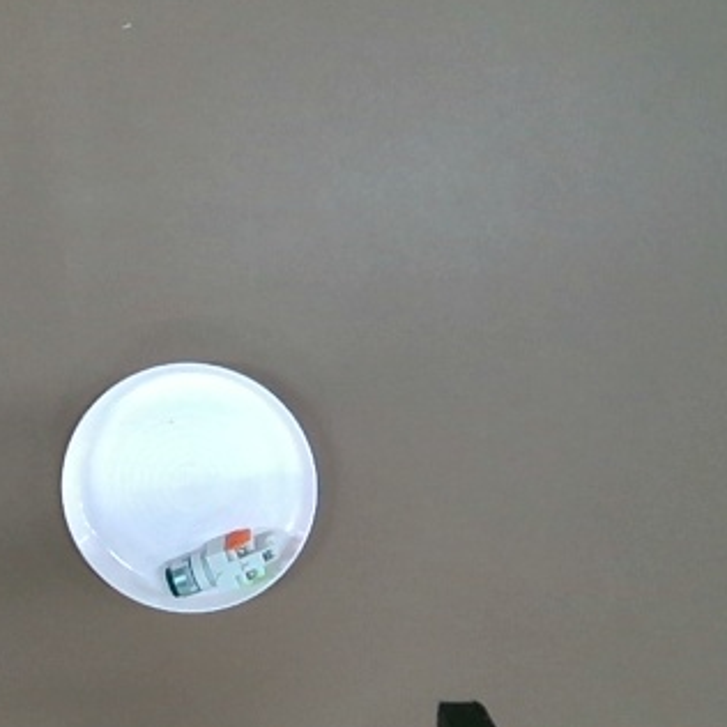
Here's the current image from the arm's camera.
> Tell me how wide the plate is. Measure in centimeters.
18.4 centimeters
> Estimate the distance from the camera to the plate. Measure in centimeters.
65.5 centimeters
